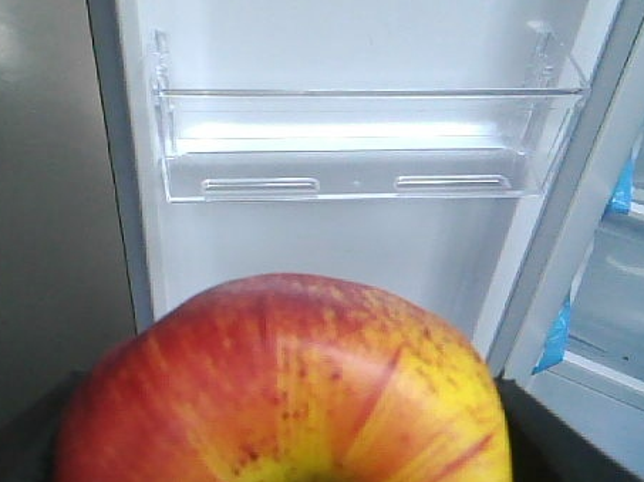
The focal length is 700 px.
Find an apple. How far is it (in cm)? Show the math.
Position in the image: (292, 450)
Edges: (57, 444), (508, 444)
Apparent span = 508 − 57 = 451 px
Real span ≈ 5.9 cm
Distance = focal length × real span / apparent span = 700 × 5.9 / 451 = 9.2 cm
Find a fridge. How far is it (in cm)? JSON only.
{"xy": [488, 127], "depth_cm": 53.7}
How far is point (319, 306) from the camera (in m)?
0.095
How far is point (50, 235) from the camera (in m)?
2.018
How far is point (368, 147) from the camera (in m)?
0.521
